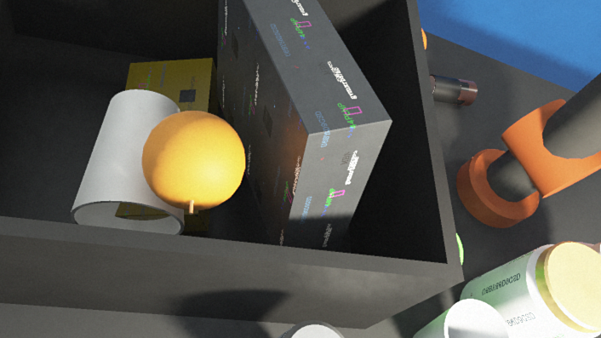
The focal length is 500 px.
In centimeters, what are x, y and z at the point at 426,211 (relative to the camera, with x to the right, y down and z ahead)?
(9.8, 3.3, 39.8)

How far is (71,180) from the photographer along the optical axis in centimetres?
47.6

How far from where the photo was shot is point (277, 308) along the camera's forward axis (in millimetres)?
427

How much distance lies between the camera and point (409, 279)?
14.02 inches

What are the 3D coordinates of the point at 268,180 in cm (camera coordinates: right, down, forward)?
(-2.5, 0.9, 39.6)

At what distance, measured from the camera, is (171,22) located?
527 mm

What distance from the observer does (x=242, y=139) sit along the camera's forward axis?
17.92 inches

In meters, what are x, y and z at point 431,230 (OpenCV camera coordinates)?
(0.099, 0.047, 0.389)

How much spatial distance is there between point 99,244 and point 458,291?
0.40 meters

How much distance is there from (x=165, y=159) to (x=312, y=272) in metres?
0.12

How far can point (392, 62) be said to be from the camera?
500 millimetres

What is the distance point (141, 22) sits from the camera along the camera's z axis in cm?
52.6

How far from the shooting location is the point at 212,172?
1.102 ft

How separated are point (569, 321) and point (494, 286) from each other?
77mm

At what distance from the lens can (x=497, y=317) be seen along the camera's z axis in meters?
0.46
